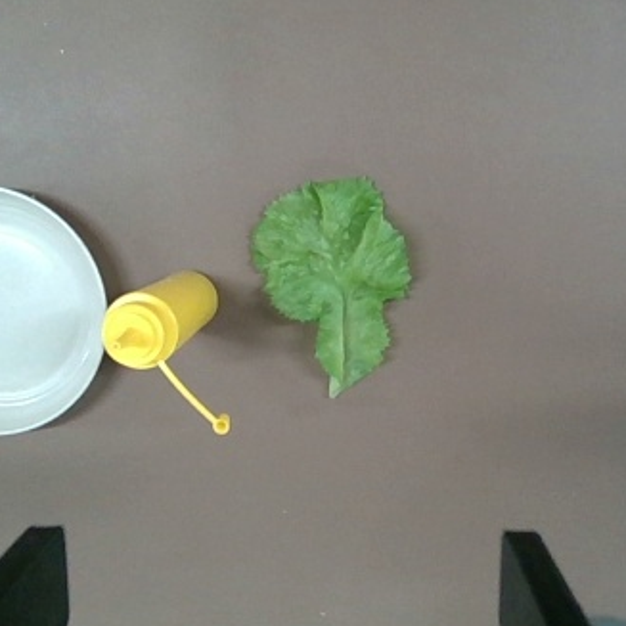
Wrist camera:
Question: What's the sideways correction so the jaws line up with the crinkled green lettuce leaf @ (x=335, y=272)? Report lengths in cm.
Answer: right by 1.2 cm

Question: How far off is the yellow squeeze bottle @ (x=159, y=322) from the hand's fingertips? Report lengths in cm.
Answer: ~30.0 cm

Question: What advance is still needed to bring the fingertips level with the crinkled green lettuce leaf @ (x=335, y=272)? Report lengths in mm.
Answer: ~408 mm

